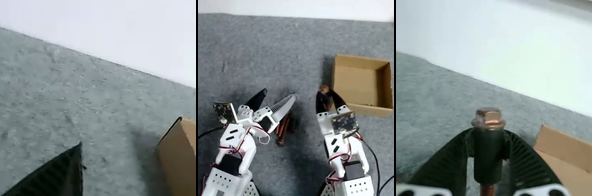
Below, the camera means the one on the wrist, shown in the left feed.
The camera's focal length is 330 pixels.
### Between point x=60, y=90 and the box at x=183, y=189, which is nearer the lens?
the box at x=183, y=189

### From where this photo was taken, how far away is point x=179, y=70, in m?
0.536 m

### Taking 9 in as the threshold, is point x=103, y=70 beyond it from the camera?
yep

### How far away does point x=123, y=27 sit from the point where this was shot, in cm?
46.8 cm

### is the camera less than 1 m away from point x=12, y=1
yep

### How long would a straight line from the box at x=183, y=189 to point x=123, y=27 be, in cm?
25.4 cm

